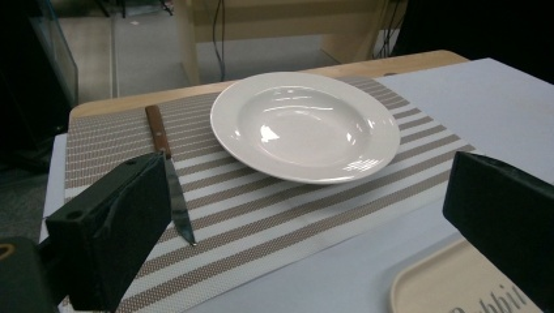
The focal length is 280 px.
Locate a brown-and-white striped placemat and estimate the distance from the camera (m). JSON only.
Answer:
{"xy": [275, 221], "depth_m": 0.256}

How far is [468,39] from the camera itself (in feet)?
3.67

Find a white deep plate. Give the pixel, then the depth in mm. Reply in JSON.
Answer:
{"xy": [305, 124], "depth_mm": 359}

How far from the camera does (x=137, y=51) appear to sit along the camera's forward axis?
2076 mm

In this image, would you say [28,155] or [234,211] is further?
[28,155]

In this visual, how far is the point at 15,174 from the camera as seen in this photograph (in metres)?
1.11

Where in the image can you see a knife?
[171, 176]

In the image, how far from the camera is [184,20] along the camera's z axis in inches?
57.68

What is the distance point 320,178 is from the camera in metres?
0.26

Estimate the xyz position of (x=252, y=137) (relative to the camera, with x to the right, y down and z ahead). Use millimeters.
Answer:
(-28, -22, 324)

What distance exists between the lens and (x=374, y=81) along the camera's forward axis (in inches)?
19.10

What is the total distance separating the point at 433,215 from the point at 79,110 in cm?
46.2

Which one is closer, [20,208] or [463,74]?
[463,74]

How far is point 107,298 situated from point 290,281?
6.90 inches

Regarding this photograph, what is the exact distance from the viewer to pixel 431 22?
1.27 meters

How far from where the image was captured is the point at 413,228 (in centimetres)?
26.2

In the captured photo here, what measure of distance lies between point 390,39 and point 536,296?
234.9 cm

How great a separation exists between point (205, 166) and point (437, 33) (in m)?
1.35

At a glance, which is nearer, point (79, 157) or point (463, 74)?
point (79, 157)

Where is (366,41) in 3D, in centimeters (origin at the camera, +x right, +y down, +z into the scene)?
(60.3, -78.2, 190.6)
